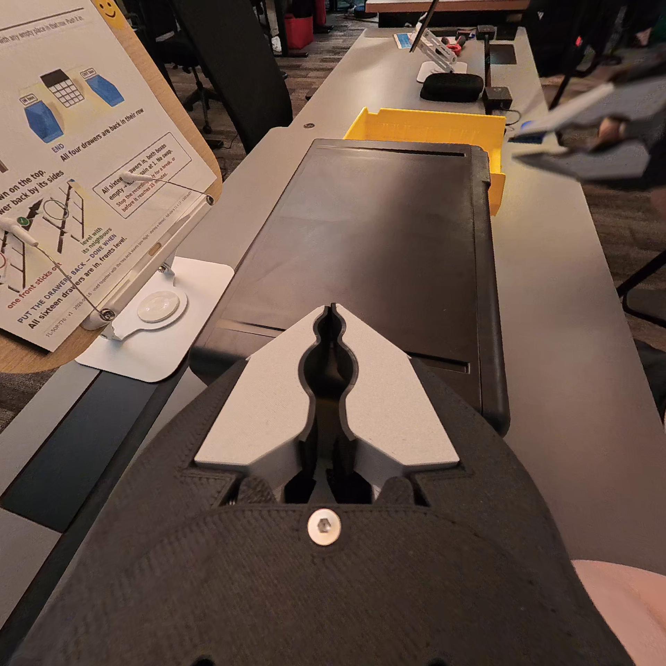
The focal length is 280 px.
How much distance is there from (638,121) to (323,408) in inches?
13.17

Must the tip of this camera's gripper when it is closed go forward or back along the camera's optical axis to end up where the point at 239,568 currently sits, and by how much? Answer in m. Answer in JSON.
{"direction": "back", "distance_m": 0.107}

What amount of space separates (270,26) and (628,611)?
520.2cm

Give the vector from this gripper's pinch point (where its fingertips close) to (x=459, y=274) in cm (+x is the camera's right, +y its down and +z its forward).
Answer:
(7.6, -2.0, 1.4)

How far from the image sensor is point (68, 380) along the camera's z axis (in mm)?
383

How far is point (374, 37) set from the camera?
136.8cm

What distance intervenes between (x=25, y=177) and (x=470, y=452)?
358mm

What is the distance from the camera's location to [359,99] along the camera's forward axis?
96.1 cm

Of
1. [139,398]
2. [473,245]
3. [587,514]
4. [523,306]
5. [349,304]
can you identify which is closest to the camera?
[349,304]

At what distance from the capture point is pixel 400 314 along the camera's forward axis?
0.498 ft

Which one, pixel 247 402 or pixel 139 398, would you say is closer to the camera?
pixel 247 402

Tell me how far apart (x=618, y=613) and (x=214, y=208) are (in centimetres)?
76.7

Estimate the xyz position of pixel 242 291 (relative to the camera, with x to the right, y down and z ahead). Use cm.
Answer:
(-5.4, -2.5, 16.8)

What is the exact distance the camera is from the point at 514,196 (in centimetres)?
56.6

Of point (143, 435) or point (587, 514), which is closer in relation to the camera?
point (587, 514)

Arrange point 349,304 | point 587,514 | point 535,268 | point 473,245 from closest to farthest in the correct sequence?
point 349,304 → point 473,245 → point 587,514 → point 535,268

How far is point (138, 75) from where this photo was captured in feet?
0.985

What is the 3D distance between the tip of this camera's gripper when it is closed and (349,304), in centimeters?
1.1

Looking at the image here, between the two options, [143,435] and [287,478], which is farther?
[143,435]

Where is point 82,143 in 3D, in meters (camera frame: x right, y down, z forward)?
(-0.232, -0.175, 0.258)

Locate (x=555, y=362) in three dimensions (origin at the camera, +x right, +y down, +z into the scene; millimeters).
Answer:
(288, 38, 363)

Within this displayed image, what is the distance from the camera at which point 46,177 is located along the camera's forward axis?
237 mm

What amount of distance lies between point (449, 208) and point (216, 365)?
0.620 ft

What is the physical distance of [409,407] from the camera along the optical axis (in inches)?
3.08

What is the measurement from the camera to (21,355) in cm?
22.3

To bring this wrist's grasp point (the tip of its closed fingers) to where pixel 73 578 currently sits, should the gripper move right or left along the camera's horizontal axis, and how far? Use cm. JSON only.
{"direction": "left", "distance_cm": 4.4}
